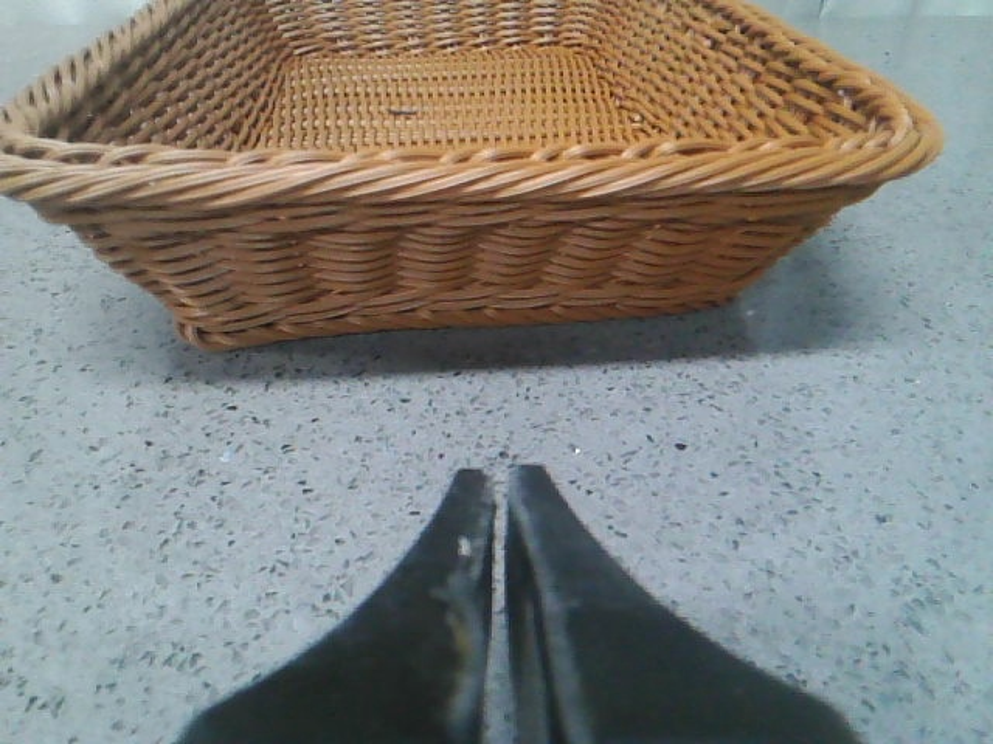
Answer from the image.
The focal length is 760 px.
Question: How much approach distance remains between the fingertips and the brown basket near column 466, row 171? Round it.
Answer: 3 inches.

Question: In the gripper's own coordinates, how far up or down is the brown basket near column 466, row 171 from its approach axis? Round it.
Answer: Up by 2 inches.

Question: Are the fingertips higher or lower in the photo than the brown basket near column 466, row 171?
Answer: Lower.

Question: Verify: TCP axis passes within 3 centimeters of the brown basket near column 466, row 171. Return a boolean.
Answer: False

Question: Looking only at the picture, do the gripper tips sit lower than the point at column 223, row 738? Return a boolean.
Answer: False.

